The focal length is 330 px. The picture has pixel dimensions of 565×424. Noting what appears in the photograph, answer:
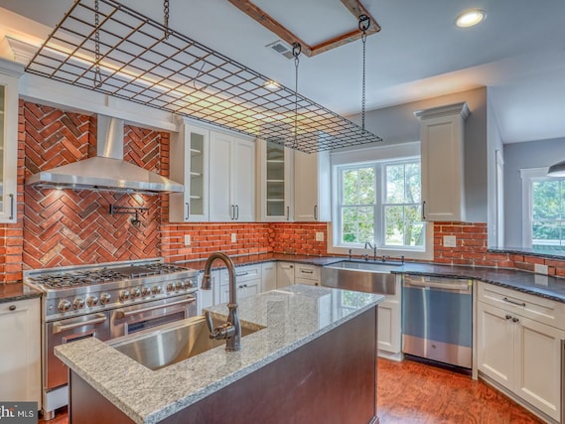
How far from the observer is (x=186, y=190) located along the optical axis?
3.47 metres

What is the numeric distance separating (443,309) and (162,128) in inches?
125

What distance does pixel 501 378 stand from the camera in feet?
8.23

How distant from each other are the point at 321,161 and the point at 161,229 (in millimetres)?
2038

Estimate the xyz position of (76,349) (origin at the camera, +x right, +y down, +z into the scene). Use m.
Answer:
(-0.75, 0.50, 1.23)

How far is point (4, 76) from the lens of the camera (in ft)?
7.67

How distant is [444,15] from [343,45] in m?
0.67

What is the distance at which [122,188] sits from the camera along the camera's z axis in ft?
9.54

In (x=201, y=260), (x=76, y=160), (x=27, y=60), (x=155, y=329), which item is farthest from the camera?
(x=201, y=260)

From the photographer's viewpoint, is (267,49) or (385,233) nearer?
(267,49)

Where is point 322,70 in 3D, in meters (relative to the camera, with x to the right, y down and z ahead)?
(0.35, -1.24, 2.93)

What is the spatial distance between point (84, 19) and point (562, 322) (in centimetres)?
352

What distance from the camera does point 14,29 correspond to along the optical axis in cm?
235

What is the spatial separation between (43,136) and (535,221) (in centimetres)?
655

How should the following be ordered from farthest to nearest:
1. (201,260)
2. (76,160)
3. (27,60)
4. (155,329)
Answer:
(201,260) → (76,160) → (27,60) → (155,329)

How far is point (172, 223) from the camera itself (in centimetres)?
366

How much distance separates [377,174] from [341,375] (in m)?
2.83

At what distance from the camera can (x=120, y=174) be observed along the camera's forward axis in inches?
114

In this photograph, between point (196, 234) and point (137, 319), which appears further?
point (196, 234)

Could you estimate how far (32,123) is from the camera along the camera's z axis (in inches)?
107

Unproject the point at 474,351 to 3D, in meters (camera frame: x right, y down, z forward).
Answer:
(1.61, 1.17, 2.78)

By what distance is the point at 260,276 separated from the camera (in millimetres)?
3920

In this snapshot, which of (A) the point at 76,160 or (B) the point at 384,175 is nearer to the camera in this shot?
(A) the point at 76,160
